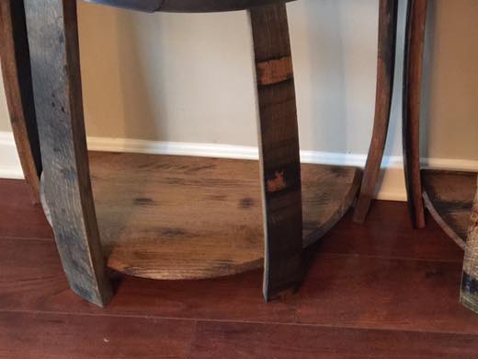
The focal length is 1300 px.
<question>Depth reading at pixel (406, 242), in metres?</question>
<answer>Roughly 2.03 metres from the viewpoint.</answer>
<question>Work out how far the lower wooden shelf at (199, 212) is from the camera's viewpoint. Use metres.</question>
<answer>1.96 metres, roughly.</answer>
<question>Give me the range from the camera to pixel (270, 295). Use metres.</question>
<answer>Approximately 1.88 metres.</answer>
